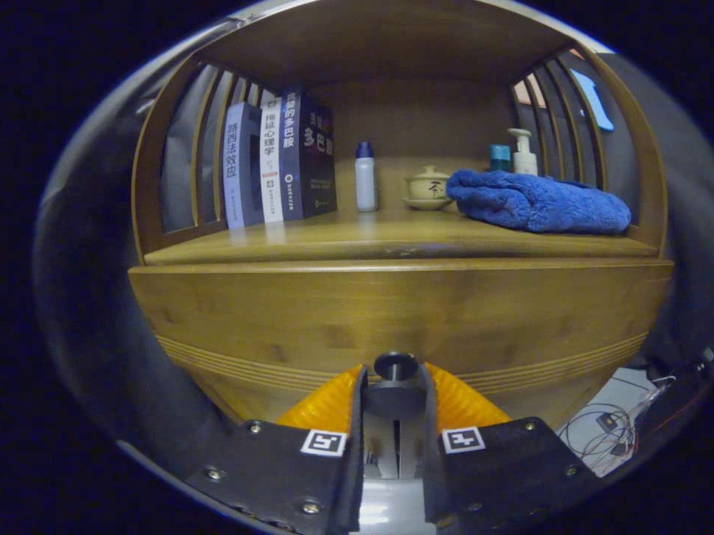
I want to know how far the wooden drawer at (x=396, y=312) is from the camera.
about 13.9 centimetres

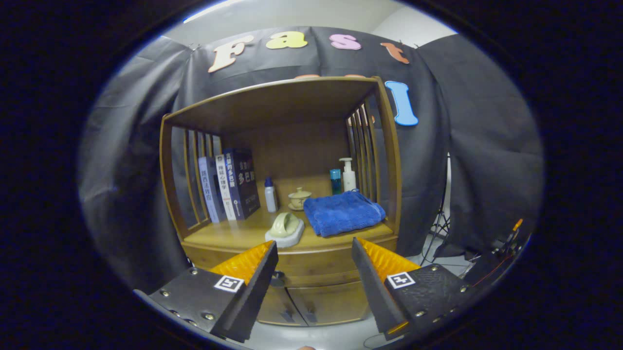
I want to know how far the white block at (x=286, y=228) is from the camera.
about 32.1 centimetres

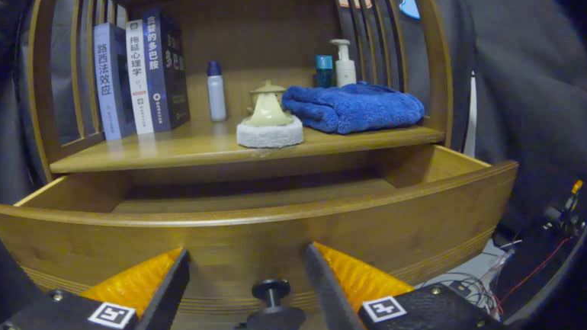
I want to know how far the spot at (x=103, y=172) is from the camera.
about 30.7 centimetres

